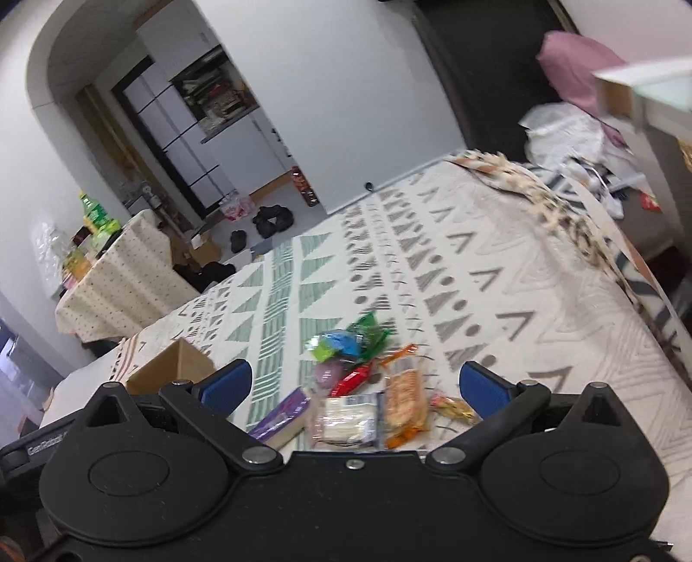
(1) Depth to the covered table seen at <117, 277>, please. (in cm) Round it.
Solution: 88 cm, roughly.
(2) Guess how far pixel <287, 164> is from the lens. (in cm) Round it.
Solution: Estimated at 267 cm.
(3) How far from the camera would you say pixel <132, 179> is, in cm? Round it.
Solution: Approximately 271 cm.
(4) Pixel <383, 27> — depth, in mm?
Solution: Depth: 1143 mm.
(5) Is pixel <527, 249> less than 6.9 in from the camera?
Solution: no
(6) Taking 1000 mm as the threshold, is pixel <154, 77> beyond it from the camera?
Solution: yes
